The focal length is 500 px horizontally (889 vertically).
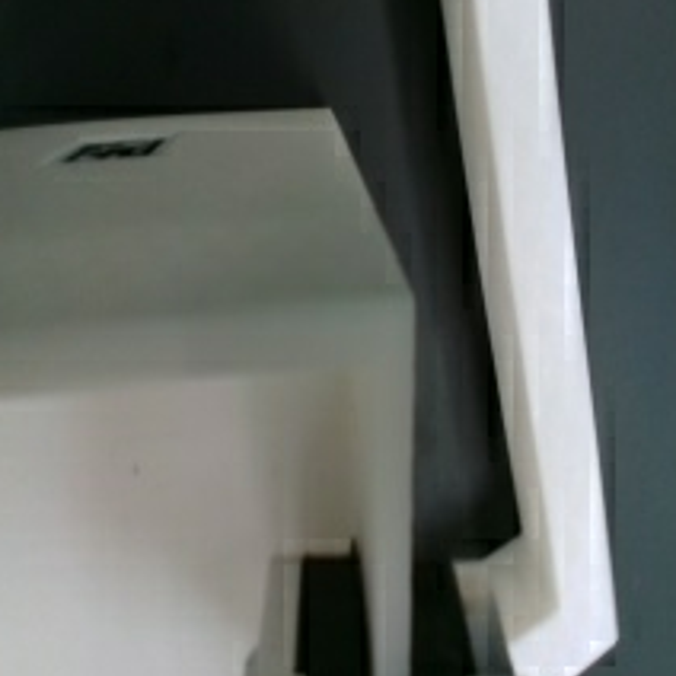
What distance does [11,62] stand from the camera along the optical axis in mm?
156

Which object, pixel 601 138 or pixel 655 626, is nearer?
pixel 601 138

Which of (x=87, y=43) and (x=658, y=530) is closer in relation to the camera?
(x=87, y=43)

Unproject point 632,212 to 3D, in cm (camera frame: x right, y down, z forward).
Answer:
(11.1, -2.7, 18.9)

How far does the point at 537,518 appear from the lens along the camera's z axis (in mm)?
191

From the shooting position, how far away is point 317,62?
16.7 centimetres

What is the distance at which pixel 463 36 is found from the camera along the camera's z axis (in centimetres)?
15.3

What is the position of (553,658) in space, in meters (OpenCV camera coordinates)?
(0.078, 0.066, 0.184)

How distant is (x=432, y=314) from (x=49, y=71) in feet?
0.444

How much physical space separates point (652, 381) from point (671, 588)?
0.060m

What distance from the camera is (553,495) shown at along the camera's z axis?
171 mm

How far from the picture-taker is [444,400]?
19.5cm

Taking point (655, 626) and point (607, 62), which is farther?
point (655, 626)

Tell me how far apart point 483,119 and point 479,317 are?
5.3 centimetres

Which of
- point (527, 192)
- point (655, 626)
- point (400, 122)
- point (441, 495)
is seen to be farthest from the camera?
point (655, 626)

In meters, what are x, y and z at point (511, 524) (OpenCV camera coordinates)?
(0.071, 0.043, 0.208)

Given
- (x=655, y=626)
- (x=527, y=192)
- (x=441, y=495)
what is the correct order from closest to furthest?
(x=527, y=192)
(x=441, y=495)
(x=655, y=626)

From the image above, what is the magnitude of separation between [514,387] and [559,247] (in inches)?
1.36

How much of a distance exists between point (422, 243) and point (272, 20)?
6.7 centimetres

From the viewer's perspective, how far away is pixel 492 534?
0.681ft

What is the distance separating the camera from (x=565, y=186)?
15.1 cm

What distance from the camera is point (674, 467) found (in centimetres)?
21.2

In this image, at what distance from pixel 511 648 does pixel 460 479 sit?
0.128 feet
